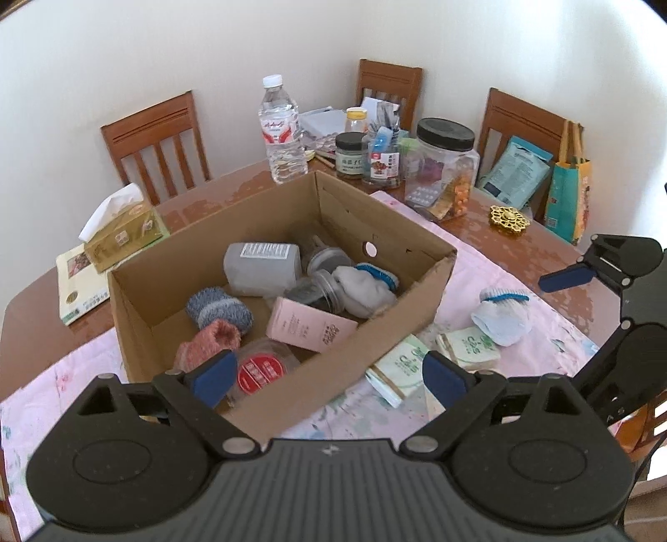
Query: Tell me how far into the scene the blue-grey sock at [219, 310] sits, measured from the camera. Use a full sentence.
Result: The blue-grey sock at [219, 310] has a depth from the camera of 31.3 centimeters.
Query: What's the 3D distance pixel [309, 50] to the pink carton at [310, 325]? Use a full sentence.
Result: Pixel [309, 50] and the pink carton at [310, 325] are 144.2 centimeters apart.
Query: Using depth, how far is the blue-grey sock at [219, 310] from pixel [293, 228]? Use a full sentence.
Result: A straight line from the blue-grey sock at [219, 310] to pixel [293, 228] would be 16.4 centimeters long.
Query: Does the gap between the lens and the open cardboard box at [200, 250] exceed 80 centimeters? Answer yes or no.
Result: No
